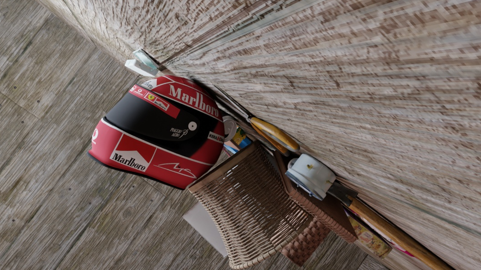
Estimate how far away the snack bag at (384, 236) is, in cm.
101.6
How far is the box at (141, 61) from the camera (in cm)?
111.2
